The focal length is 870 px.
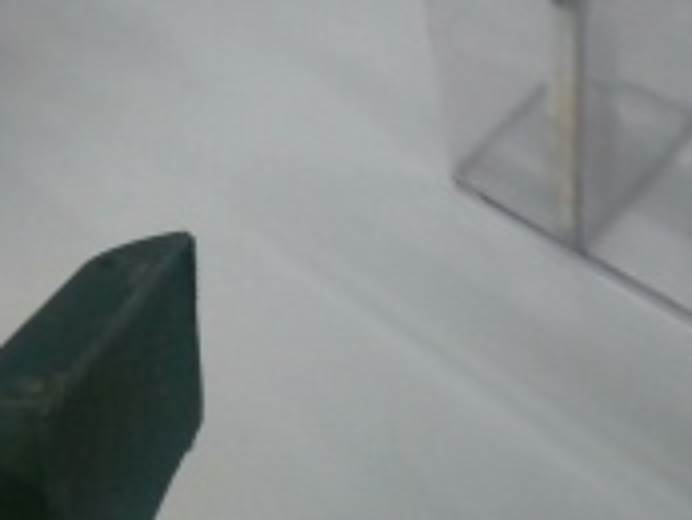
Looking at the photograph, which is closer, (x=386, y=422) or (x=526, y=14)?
(x=526, y=14)

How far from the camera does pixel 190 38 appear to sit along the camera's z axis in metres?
0.291

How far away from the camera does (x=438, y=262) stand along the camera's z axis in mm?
215

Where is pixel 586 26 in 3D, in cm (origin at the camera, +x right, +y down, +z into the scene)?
(4.4, -4.3, 15.7)

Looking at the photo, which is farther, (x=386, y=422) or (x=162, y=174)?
(x=162, y=174)

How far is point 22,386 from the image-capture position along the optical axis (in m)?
0.069

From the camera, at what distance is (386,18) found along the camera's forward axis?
27.8cm

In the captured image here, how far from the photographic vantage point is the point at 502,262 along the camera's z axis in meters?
0.211

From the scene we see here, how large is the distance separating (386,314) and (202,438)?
5.0 cm

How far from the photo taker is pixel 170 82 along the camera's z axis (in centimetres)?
28.0

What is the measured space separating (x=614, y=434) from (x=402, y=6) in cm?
16.2

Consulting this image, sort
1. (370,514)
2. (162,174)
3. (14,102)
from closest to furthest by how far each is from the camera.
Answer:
(370,514)
(162,174)
(14,102)

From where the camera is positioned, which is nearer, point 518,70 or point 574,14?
point 574,14

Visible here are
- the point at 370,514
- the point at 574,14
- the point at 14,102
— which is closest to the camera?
the point at 574,14

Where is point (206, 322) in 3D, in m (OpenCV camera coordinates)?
(-0.034, 0.015, 0.218)

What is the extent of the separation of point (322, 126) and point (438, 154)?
0.121 ft

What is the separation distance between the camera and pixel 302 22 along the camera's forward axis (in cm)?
28.4

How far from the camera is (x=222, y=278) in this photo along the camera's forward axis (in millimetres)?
225

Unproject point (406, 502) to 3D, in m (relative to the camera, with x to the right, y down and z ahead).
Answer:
(0.013, 0.049, 0.179)

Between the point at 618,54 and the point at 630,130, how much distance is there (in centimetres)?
1.9

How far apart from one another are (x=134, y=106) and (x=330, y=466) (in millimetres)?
142

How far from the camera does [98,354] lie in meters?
0.074
